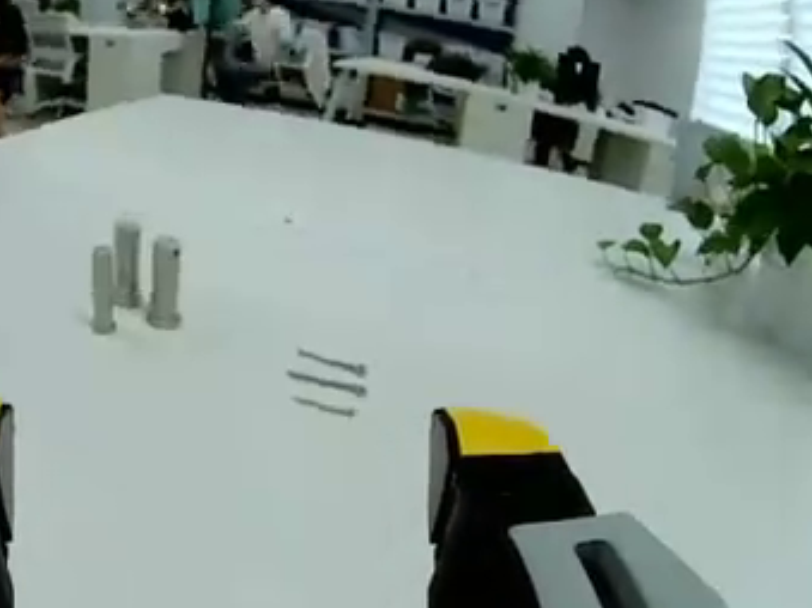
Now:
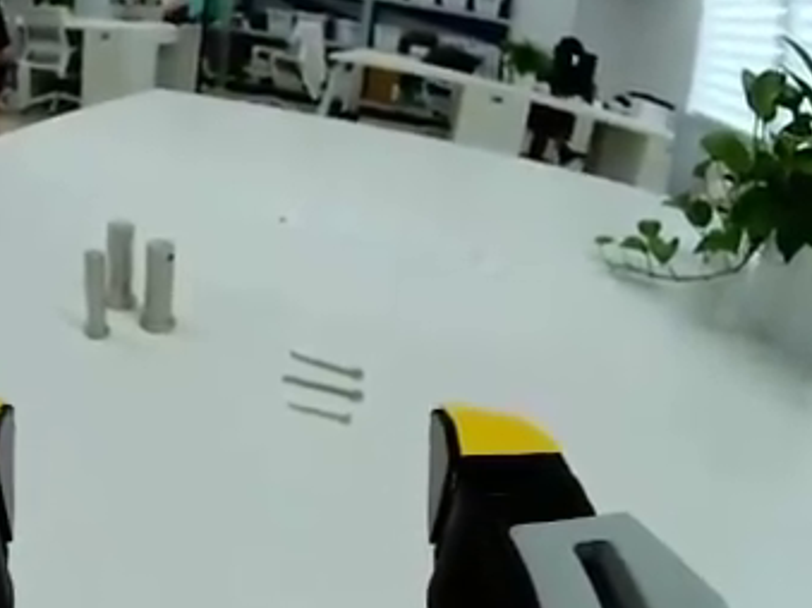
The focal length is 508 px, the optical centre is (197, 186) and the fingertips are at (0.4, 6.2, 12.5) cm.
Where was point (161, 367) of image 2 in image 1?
[167, 364]
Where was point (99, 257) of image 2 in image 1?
[107, 254]
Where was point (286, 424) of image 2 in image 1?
[290, 422]
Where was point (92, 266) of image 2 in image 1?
[100, 263]
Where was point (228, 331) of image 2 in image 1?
[233, 329]
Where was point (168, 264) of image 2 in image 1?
[174, 260]
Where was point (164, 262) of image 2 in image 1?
[169, 258]
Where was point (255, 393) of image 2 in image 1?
[258, 393]
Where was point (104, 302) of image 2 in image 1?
[111, 299]
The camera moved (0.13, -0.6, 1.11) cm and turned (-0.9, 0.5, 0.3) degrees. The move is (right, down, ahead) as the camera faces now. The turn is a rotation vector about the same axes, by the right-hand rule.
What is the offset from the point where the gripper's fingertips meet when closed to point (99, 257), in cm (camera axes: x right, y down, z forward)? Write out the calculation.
Same point in image 1: (107, 254)
Lens distortion: small
With the camera's turn undone = (107, 254) rotated by (0.9, -0.5, -0.3) degrees = (103, 246)
Disparity in y = 246 - 257 = -11 px
Pixels from centre = 246 - 186 = 60 px
Depth = (focal length · move down - pixels from centre · move ahead) / disparity = (508 · (-0.6) - 60 · 1.11) / (-11) = (-304.8 - 66.6) / (-11) = -371.4 / (-11) = 33.8 cm
Right of the camera ≈ -6.7 cm
Down from the camera ≈ 4.8 cm
From the fingertips = (right, down, depth) - fingertips = (-6.7, 4.8, 33.8) - (0.4, 6.2, 12.5) = (-7.1, -1.4, 21.3) cm
Would closing now pinch that exact spot? no
